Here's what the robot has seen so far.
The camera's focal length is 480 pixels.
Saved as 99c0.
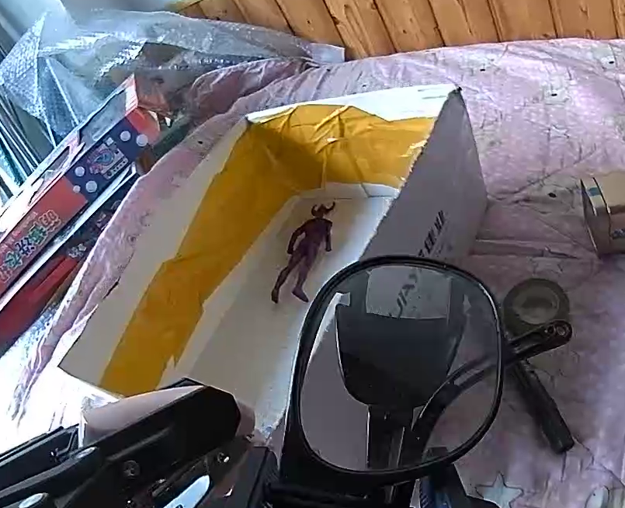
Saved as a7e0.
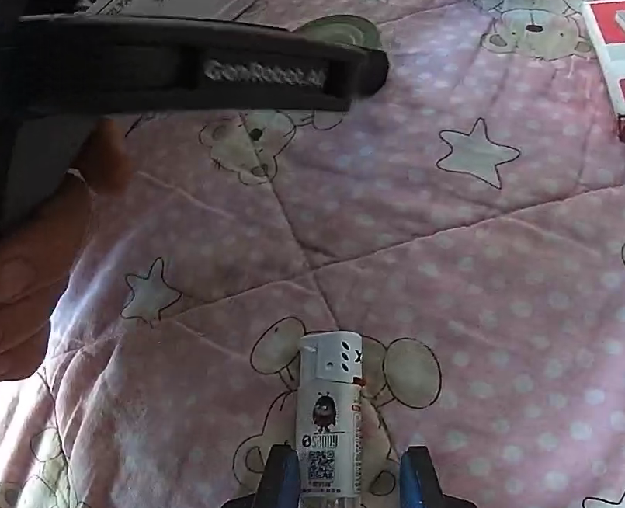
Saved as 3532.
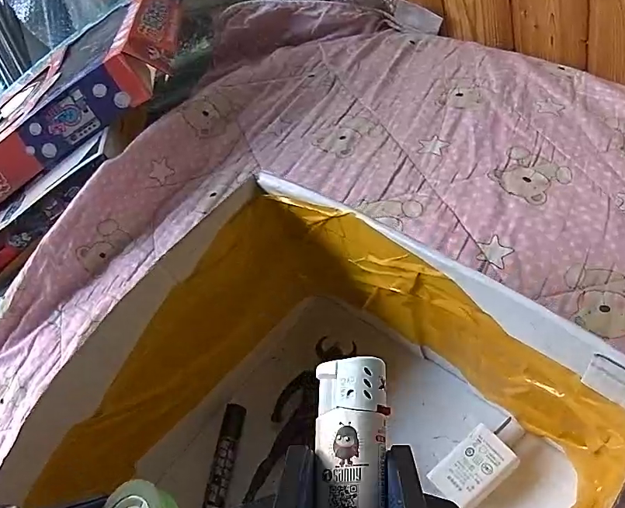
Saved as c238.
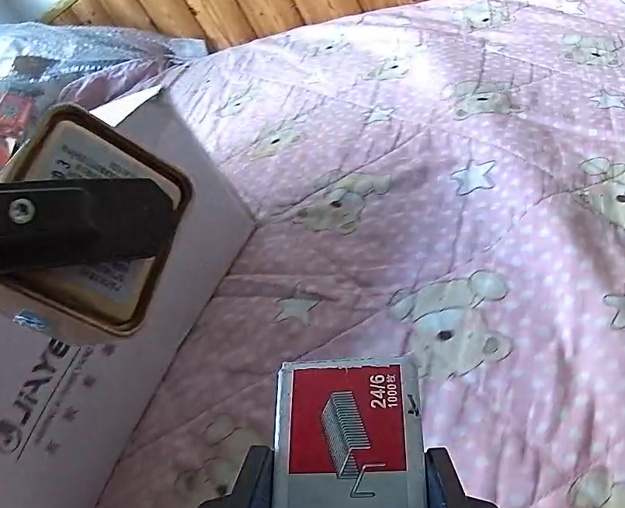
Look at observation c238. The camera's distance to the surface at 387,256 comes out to 25.9 cm.
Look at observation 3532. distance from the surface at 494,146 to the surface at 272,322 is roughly 24.2 cm
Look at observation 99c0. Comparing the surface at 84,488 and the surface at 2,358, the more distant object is the surface at 2,358.
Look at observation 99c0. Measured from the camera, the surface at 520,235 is 36.8 cm away.
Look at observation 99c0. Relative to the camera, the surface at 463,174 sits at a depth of 34.6 cm.
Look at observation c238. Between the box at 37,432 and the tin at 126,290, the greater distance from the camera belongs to the box.
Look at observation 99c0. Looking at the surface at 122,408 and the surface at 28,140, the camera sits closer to the surface at 122,408.
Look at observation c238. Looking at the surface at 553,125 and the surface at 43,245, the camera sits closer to the surface at 43,245.
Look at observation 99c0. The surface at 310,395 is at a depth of 11.0 cm.
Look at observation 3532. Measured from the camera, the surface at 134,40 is 46.1 cm away.
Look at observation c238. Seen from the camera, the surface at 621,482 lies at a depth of 13.2 cm.
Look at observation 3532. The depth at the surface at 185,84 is 61.6 cm.
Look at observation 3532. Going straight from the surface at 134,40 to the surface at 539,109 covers 41.8 cm.
